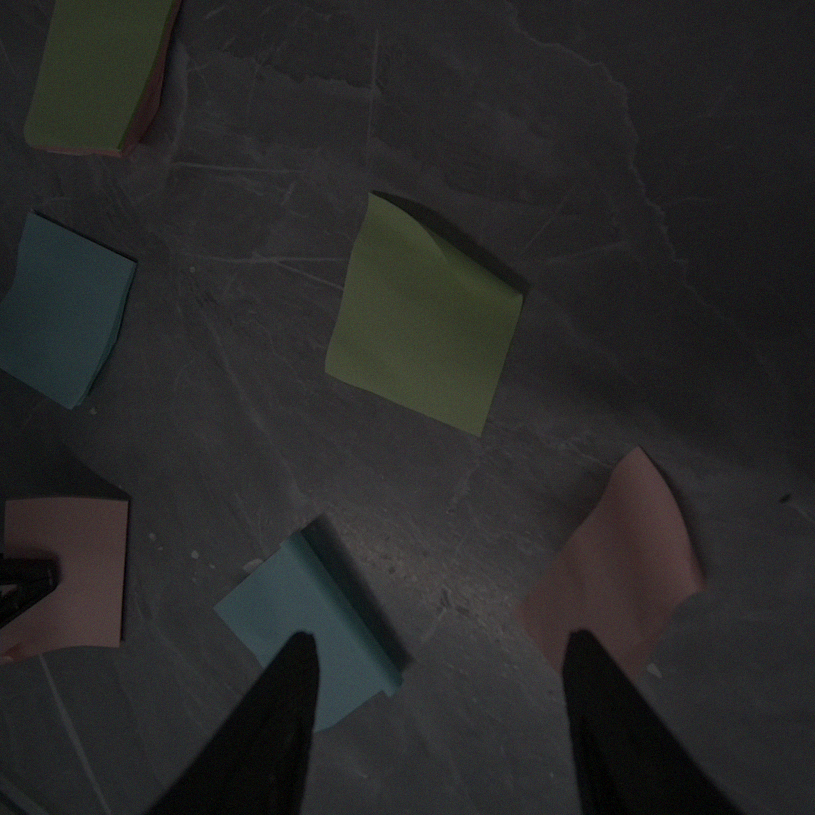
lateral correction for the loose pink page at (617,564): Right.
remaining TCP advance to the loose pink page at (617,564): 5.8 cm.
